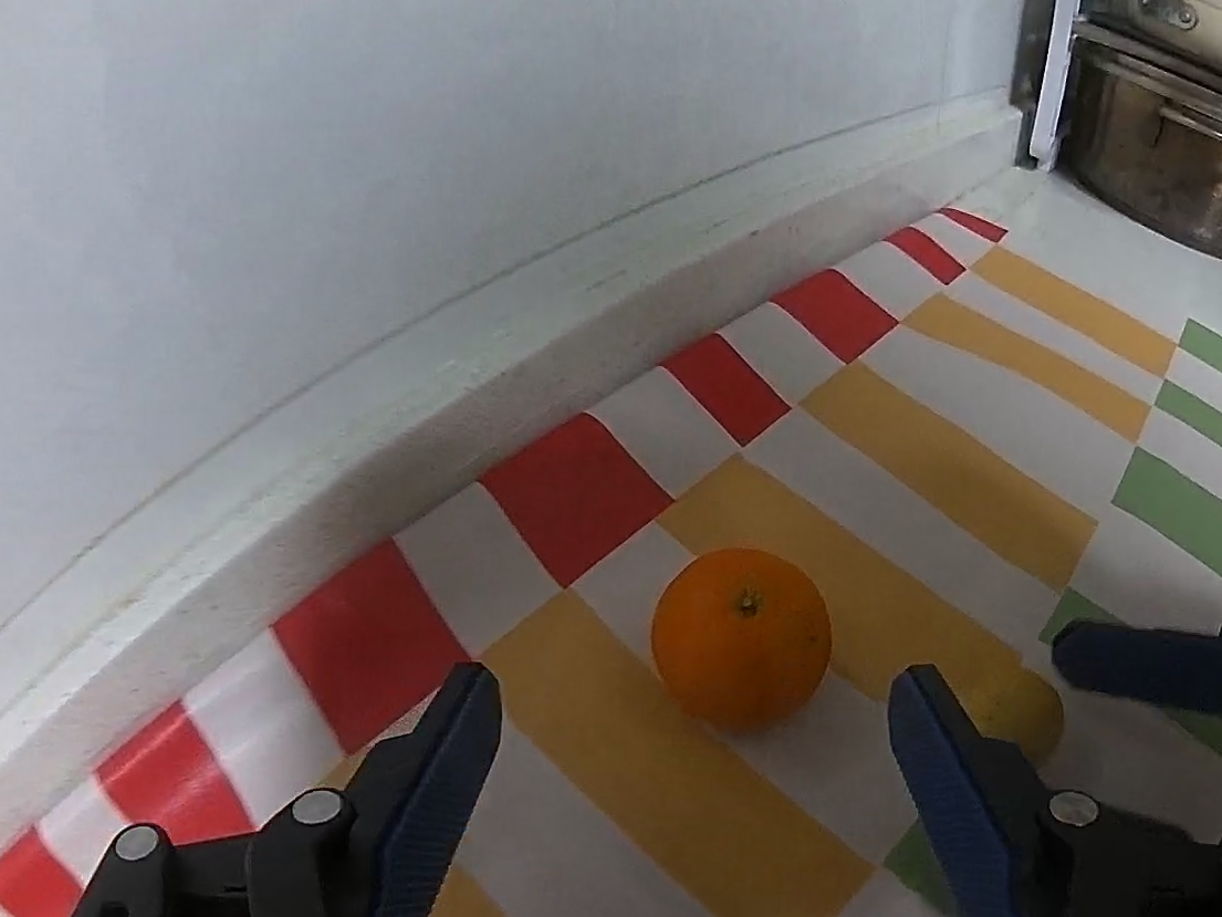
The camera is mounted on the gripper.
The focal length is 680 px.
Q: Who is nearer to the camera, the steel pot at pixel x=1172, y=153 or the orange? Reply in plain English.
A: When the steel pot at pixel x=1172, y=153 and the orange are compared by distance to the camera, the closer is the orange.
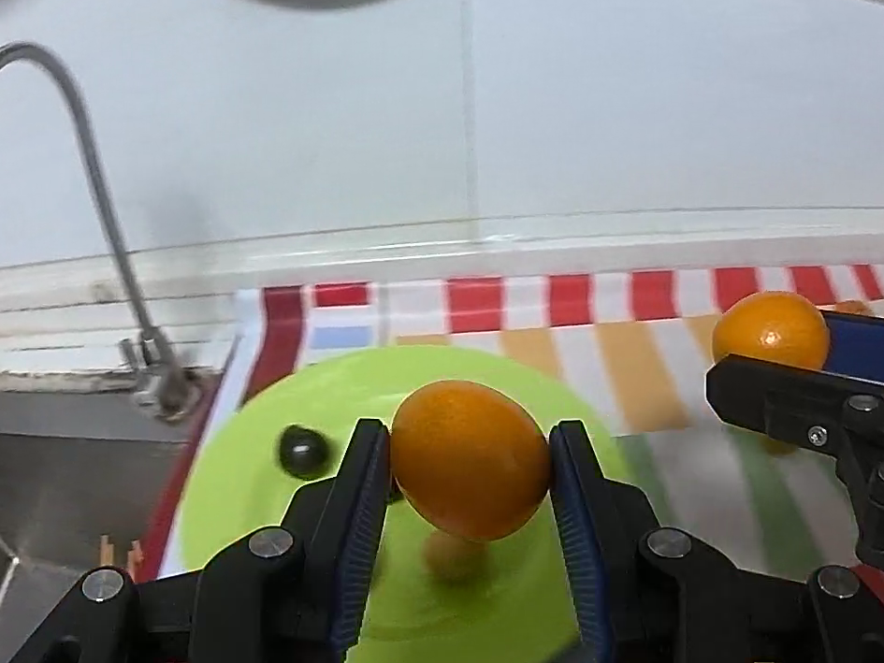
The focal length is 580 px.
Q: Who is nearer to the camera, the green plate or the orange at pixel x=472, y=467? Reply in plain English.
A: When the green plate and the orange at pixel x=472, y=467 are compared by distance to the camera, the closer is the orange.
